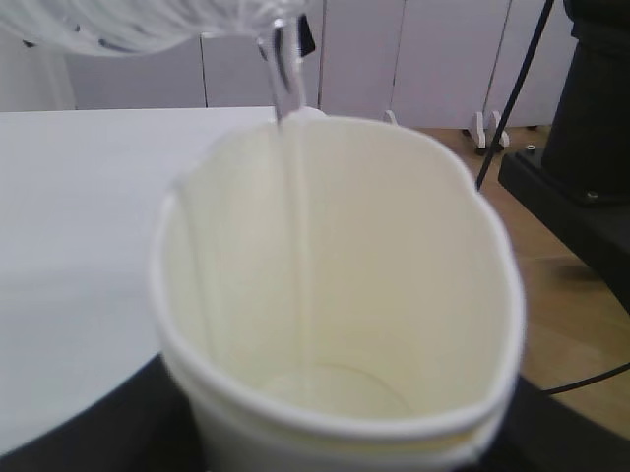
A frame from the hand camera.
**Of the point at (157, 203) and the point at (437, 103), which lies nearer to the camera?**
The point at (157, 203)

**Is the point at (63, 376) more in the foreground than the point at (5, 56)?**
Yes

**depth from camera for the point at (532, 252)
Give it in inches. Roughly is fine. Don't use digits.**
Fifty-nine inches

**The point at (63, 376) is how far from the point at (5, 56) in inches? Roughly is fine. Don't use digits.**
Forty-five inches

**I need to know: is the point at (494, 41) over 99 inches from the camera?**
No

